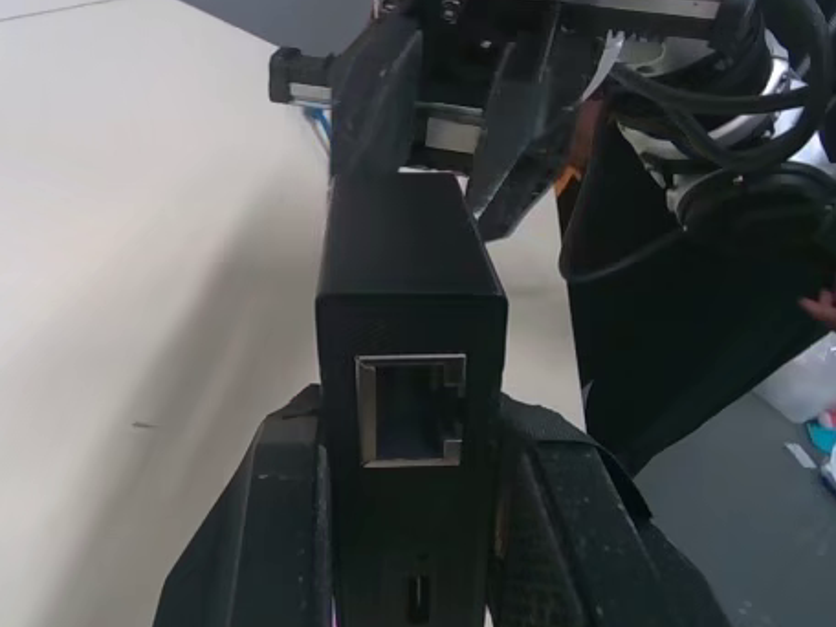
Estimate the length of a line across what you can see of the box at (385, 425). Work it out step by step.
Real span ~ 1.9 cm
Endpoints: (319, 425), (495, 425)
Span in the image = 495 - 319 = 176 px
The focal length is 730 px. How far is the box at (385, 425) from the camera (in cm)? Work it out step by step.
Depth = focal length * real span / span in the image = 730 * 1.9 / 176 = 7.9 cm
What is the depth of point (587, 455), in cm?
7.5
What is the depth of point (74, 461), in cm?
19.7
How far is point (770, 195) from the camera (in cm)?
31.4
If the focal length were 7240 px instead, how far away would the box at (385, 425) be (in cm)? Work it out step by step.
Depth = focal length * real span / span in the image = 7240 * 1.9 / 176 = 78.2 cm
